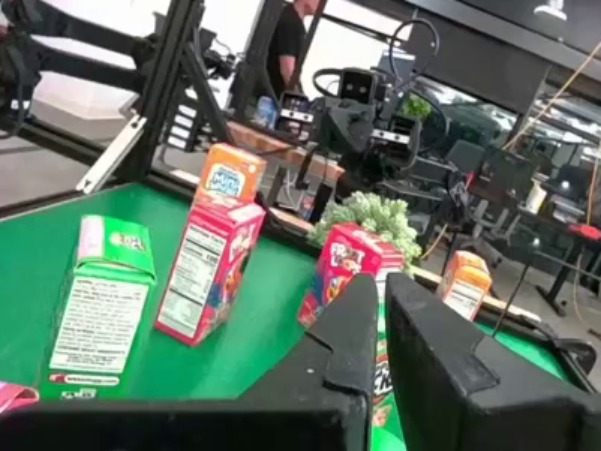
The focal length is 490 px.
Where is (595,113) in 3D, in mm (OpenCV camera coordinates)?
(2750, -1048, 4285)

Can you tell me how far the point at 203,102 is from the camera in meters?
0.76

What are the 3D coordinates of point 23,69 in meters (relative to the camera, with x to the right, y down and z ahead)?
(-0.432, -0.244, 0.797)

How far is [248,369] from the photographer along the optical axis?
0.43m

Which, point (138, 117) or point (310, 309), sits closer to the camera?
point (310, 309)

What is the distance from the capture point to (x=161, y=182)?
80.5 cm

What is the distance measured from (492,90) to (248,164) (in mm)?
4386

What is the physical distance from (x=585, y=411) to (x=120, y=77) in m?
1.00

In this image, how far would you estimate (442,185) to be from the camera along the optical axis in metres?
0.84

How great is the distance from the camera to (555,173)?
4.43 m

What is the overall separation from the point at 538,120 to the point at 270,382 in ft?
16.28

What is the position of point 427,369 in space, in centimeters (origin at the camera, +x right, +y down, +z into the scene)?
(1.9, 2.1, 7.0)

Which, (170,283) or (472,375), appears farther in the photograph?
(170,283)

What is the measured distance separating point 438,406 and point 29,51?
90.2 cm

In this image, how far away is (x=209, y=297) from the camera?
0.42 meters

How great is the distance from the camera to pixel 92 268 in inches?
10.06

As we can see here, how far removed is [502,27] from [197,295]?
477.7 cm

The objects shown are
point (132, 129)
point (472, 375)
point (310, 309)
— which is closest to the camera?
point (472, 375)

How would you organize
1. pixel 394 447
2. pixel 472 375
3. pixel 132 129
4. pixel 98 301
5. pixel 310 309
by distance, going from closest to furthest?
pixel 472 375
pixel 98 301
pixel 394 447
pixel 310 309
pixel 132 129

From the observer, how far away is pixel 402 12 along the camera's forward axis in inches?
177.60

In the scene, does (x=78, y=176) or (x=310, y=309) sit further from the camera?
(x=78, y=176)

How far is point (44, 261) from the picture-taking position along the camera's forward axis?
478mm
